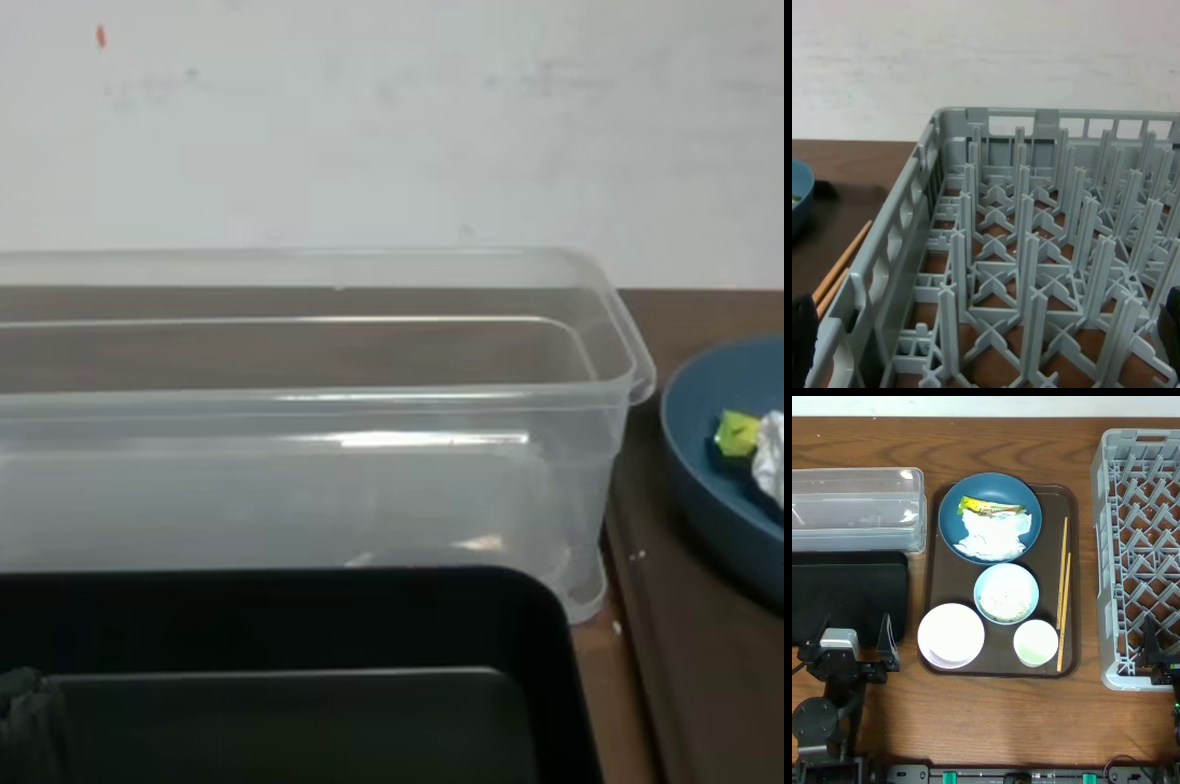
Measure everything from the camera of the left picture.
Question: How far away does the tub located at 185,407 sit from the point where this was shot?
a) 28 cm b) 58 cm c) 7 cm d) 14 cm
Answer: a)

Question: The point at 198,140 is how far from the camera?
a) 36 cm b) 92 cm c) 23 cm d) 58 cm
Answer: d)

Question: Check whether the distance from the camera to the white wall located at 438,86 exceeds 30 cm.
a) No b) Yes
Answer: b)

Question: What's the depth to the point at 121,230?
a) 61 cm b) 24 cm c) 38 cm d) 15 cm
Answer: a)

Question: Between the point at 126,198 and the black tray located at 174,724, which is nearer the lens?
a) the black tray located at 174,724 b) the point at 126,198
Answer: a)

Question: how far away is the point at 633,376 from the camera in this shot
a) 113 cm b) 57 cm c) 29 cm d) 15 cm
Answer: c)

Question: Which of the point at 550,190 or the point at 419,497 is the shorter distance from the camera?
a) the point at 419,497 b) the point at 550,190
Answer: a)

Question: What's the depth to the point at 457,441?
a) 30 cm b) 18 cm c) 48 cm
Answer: a)

